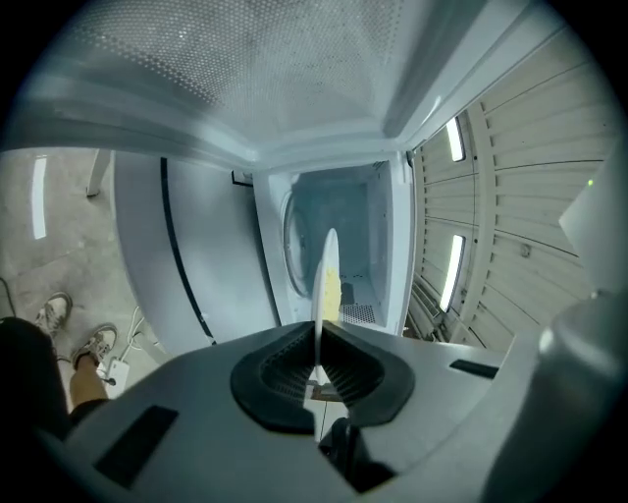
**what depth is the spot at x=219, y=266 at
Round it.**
17 centimetres.

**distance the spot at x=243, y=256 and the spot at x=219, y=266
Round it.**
5 centimetres.

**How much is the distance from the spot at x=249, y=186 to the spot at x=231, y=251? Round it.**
12 centimetres.

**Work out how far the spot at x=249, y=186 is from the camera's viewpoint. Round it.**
23 centimetres.

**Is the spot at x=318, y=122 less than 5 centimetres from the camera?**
No.

